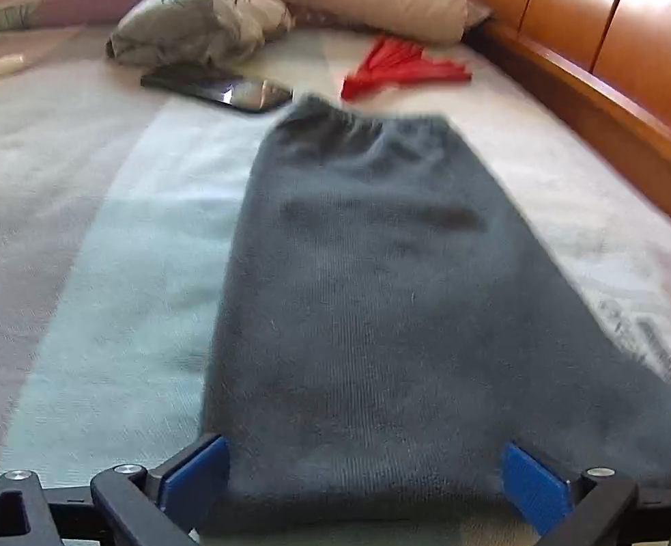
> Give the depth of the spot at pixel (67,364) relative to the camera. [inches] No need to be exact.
Estimated at 8 in.
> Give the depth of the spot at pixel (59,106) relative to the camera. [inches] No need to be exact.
Estimated at 17 in.
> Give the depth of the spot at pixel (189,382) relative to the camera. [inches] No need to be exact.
Estimated at 8 in.
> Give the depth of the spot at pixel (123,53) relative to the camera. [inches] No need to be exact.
Estimated at 22 in.
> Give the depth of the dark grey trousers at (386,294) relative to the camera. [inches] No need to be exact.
Estimated at 9 in.
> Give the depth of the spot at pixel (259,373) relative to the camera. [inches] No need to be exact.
Estimated at 7 in.
